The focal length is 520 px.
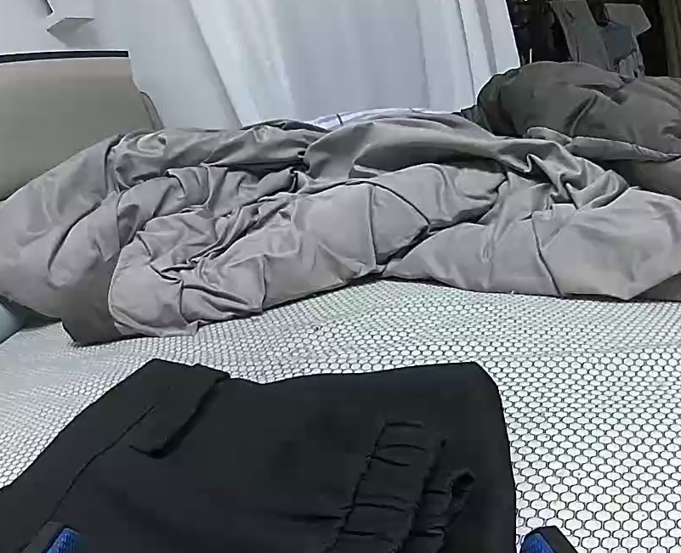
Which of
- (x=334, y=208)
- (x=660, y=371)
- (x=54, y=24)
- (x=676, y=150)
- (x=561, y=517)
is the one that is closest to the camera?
(x=561, y=517)

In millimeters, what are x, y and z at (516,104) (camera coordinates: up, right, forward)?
(290, 286, 800)

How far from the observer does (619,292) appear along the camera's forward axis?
530 mm

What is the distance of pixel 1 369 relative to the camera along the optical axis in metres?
0.675

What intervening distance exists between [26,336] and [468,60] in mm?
1674

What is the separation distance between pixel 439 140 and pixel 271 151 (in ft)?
1.179

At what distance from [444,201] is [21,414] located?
611 mm

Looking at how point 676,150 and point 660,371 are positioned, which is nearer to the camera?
point 660,371

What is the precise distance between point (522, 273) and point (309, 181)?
425 mm

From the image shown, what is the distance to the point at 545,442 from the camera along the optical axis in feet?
0.951

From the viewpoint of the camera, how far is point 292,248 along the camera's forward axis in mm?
761

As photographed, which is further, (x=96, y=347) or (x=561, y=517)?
(x=96, y=347)

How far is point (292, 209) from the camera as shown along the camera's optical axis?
0.808m

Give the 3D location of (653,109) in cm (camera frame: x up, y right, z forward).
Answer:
(26.4, 44.7, 63.7)

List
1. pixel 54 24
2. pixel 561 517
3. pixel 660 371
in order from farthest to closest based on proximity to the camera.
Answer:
pixel 54 24 > pixel 660 371 > pixel 561 517

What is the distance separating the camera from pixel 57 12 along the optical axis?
1.853 metres

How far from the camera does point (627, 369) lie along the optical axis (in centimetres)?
35.6

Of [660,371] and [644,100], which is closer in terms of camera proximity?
[660,371]

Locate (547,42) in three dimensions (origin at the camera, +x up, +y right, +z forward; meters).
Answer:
(1.746, 1.482, 3.336)

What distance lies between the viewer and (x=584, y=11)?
315.7 cm

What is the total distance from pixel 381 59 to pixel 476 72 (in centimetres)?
38.2

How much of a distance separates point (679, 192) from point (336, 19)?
1721 mm

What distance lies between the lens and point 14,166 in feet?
4.919
